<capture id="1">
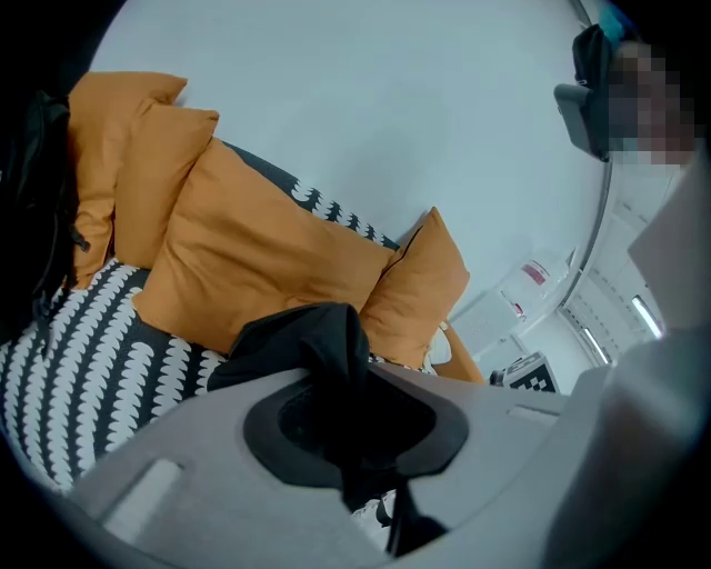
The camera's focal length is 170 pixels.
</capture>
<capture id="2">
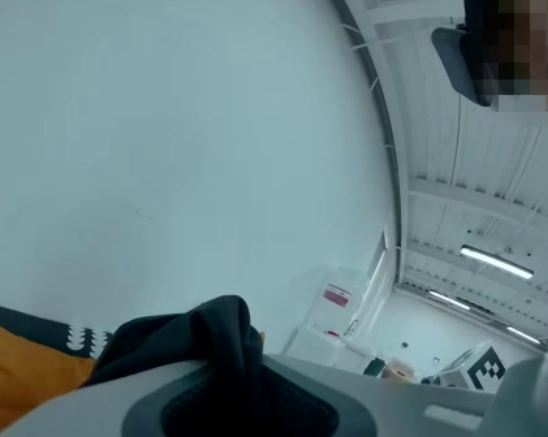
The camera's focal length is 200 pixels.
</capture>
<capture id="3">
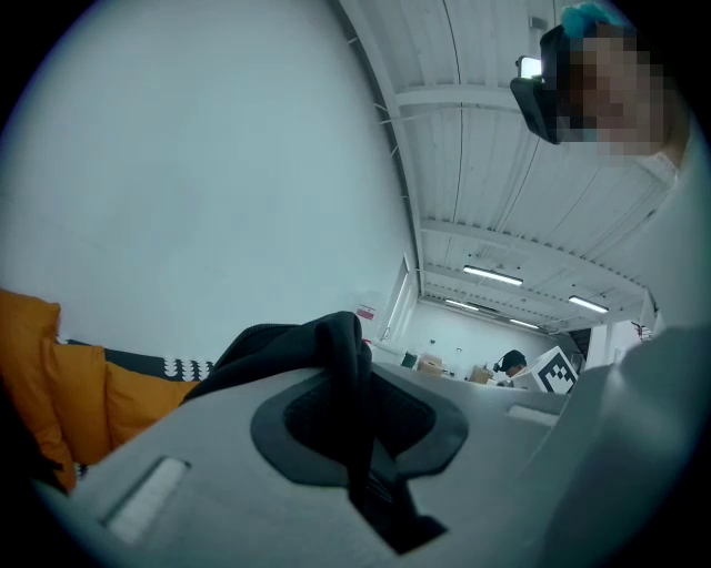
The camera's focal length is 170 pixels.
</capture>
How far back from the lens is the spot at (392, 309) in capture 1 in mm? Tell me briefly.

Looks like 529 mm.

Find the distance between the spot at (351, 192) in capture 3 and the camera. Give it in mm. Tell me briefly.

I'd say 1186 mm.

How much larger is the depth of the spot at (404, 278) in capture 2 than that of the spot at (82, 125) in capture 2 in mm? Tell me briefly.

4855 mm farther.

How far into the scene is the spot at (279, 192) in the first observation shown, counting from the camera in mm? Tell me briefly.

Roughly 312 mm from the viewpoint.

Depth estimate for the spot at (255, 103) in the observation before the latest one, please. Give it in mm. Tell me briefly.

It's 733 mm away.

